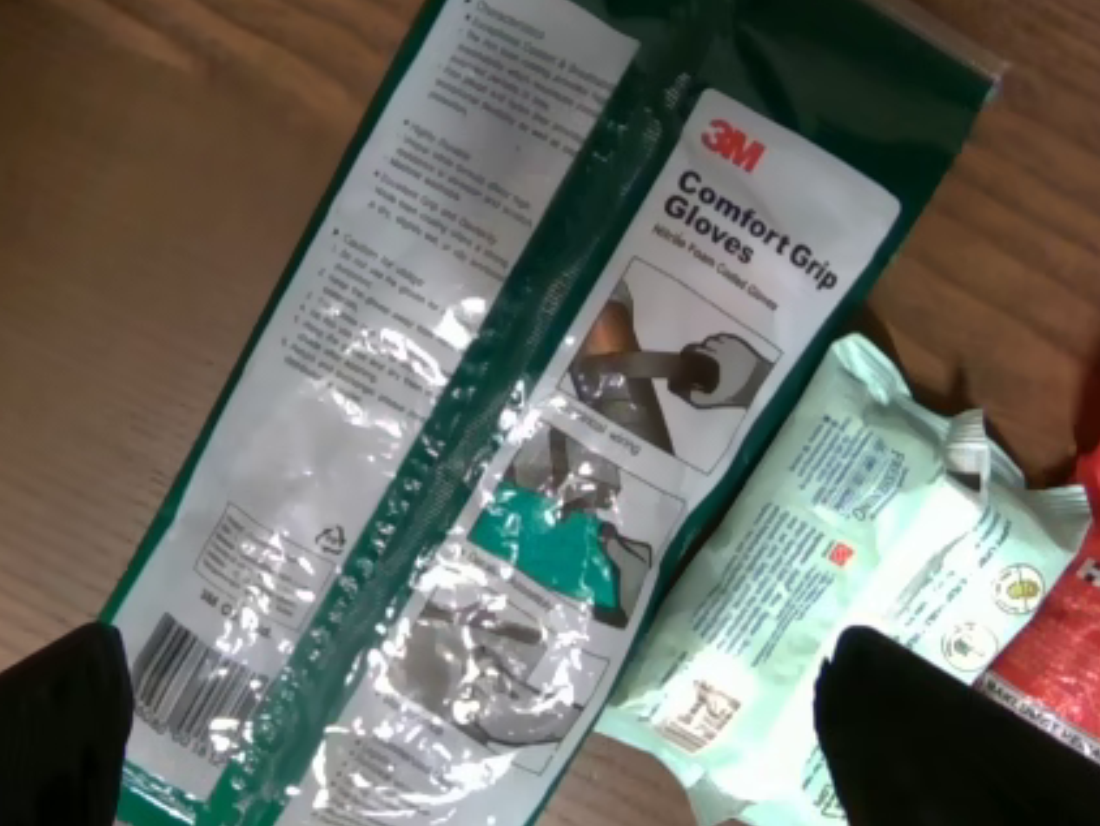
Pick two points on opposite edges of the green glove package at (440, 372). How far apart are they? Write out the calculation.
Actual size ≈ 12.9 cm
Edges: (285, 276), (696, 533)
Size in the image = √((696 - 285)² + (533 - 276)²) = 485 px
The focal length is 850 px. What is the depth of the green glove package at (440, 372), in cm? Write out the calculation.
Depth = focal length × actual size / size in the image = 850 × 12.9 / 485 = 22.6 cm
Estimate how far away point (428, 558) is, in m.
0.227
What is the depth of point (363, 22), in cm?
22.6
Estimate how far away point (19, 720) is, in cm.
7.3
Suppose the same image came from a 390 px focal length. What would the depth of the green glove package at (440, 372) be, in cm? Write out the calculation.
Depth = focal length × actual size / size in the image = 390 × 12.9 / 485 = 10.4 cm
